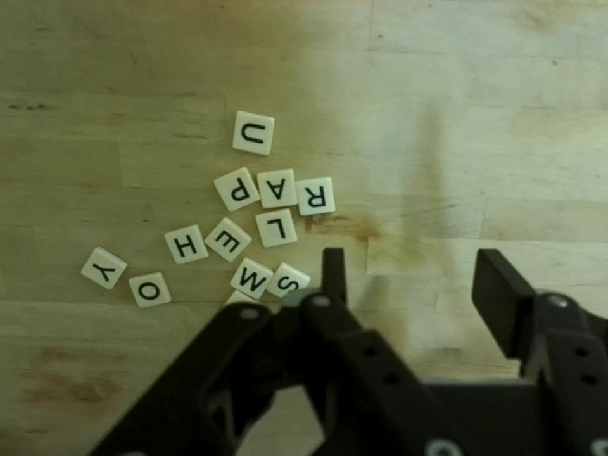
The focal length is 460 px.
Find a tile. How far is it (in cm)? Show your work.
Position in the image: (102, 270)
Edges: (88, 258), (119, 277)
Size in pixels = √((119 − 88)² + (277 − 258)²) = 36 px
Physical size ≈ 1.9 cm
Distance = focal length × physical size / size in pixels = 460 × 1.9 / 36 = 24.3 cm
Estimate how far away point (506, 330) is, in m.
0.14
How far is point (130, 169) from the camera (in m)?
0.24
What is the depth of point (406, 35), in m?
0.22
